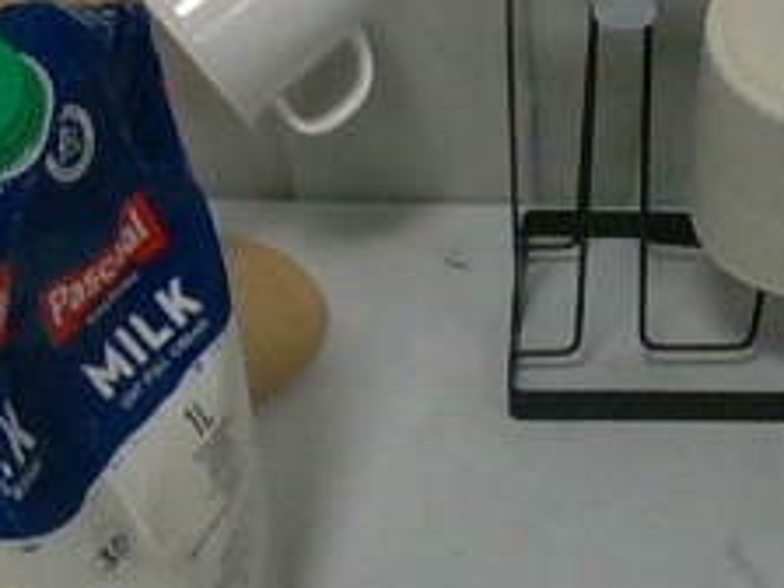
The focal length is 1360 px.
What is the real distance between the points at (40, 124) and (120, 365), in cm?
7.8
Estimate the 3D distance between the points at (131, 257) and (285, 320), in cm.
20.1
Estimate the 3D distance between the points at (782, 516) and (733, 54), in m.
0.17
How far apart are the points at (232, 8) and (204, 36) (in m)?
0.02
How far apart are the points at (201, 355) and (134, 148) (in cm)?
5.7
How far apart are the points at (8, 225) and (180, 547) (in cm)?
10.1
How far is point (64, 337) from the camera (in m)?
0.33
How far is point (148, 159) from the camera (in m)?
0.34
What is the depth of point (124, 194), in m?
0.34
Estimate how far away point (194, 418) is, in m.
0.36
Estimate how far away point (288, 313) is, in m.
0.56
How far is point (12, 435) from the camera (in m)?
0.30
